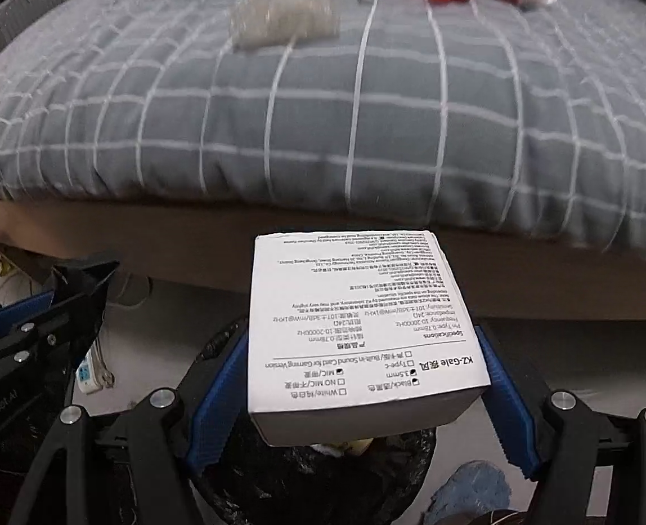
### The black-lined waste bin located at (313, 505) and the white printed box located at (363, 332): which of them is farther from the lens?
The black-lined waste bin

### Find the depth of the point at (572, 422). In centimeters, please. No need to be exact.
~6 centimeters

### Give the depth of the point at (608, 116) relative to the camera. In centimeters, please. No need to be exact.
~17 centimeters

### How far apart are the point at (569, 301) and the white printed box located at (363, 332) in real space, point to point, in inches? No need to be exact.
~13 inches

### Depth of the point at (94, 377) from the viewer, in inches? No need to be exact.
~24 inches

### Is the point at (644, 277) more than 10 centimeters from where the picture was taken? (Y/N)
Y

